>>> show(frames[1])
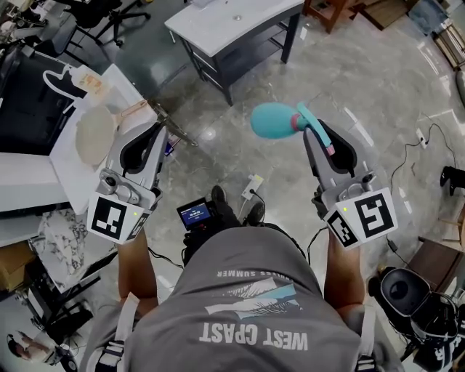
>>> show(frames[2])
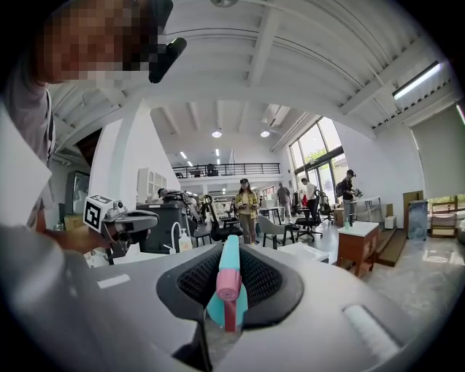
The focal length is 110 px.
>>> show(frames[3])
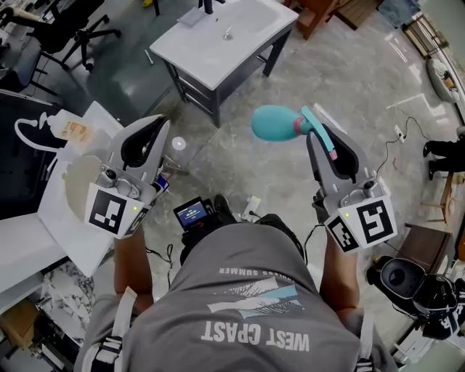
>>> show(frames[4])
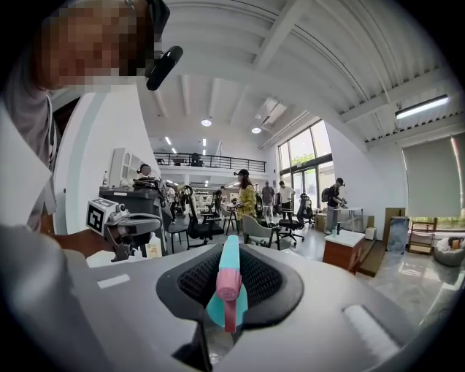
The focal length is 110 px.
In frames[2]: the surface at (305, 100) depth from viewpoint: 4 feet
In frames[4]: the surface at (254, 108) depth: 18 feet
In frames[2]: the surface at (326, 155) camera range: 13 feet
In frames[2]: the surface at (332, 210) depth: 10 feet
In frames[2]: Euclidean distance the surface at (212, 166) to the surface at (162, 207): 21 feet
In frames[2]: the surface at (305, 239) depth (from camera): 7 feet
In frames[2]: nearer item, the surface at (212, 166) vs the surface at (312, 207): the surface at (312, 207)
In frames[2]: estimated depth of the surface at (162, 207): 4 feet
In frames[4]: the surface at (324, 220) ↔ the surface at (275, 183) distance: 14 feet
